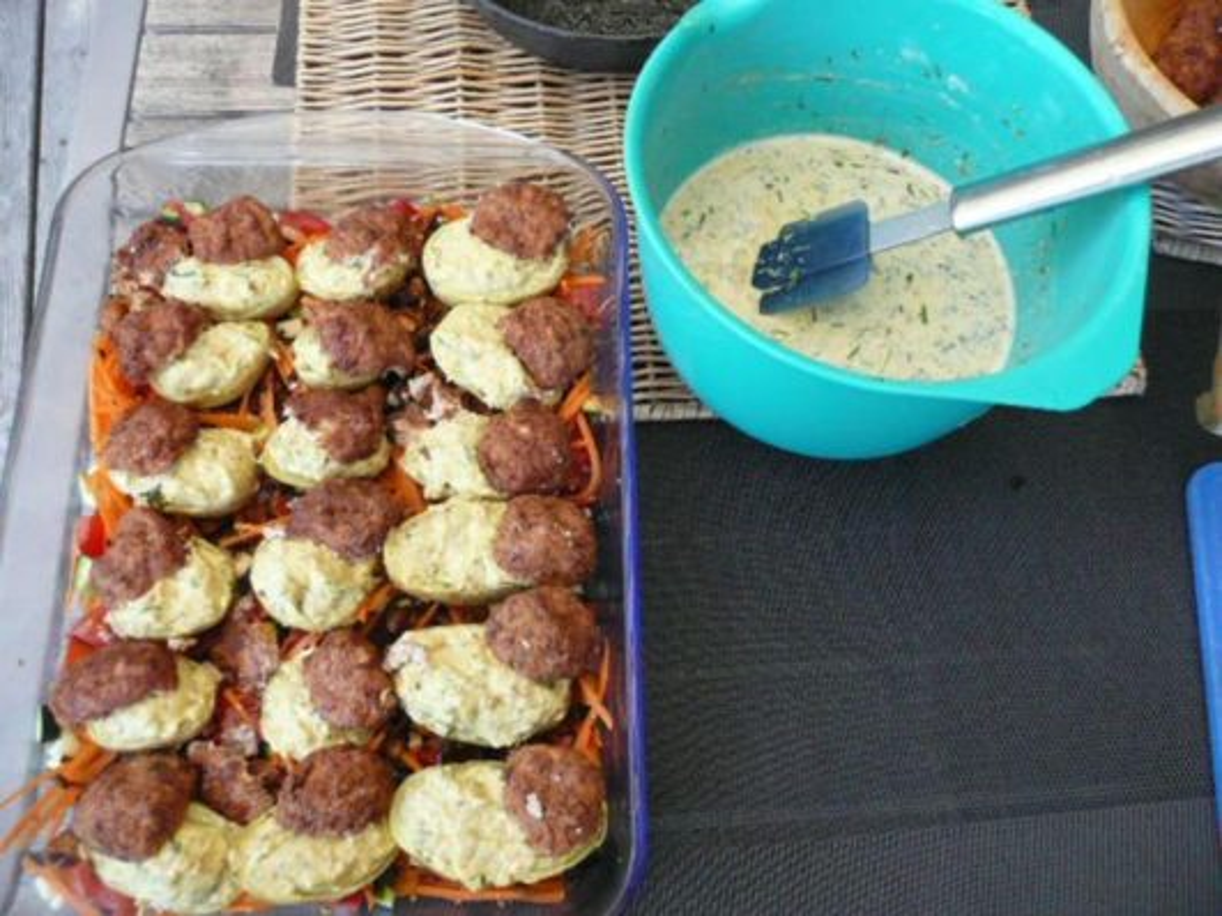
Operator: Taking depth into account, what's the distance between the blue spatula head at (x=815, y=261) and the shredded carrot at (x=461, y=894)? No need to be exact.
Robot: 28 centimeters
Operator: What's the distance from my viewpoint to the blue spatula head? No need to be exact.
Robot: 72 centimeters
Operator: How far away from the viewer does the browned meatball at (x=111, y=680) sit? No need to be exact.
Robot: 67 centimeters
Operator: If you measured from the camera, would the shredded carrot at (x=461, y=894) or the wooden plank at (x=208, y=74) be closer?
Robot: the shredded carrot
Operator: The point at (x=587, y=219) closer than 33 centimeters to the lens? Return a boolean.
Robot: false
